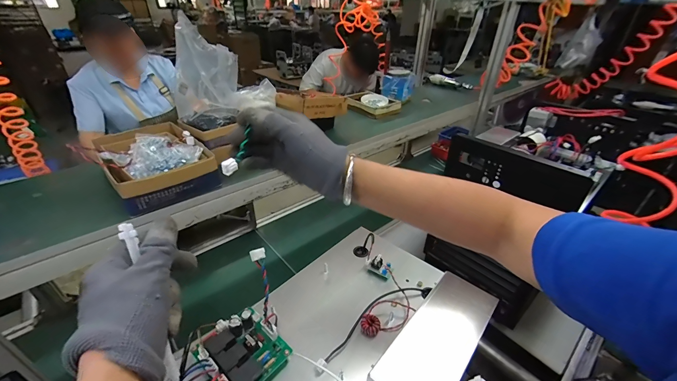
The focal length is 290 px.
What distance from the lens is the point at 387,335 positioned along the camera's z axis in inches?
17.24

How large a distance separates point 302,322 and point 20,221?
1.730 feet

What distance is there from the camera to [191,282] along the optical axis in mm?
1001

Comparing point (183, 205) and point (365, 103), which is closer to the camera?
point (183, 205)

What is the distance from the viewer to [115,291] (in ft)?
0.705

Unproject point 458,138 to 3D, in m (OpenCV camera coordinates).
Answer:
(0.282, -0.123, 0.690)

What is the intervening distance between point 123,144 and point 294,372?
600 mm

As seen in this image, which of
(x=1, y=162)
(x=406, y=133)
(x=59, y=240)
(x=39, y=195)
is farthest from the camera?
(x=1, y=162)

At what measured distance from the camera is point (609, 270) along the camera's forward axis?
0.237 meters

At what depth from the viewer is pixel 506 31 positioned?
3.525ft

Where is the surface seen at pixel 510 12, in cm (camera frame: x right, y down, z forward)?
(60.8, -62.9, 103.3)

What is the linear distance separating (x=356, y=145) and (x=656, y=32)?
181.5 cm

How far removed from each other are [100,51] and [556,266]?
1.494 m

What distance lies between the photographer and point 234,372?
34.5 cm

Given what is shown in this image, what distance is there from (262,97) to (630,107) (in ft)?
8.119

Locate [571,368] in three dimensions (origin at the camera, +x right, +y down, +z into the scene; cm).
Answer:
(57.4, 44.0, 72.1)

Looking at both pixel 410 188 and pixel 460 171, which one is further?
pixel 460 171

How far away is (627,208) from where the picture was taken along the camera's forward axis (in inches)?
51.99

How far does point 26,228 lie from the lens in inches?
19.59

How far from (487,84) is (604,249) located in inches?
44.02

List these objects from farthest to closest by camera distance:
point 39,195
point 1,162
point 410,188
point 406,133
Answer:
point 1,162 > point 406,133 > point 39,195 > point 410,188

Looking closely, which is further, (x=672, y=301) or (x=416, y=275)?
(x=416, y=275)

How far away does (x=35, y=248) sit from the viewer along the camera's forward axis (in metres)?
0.456
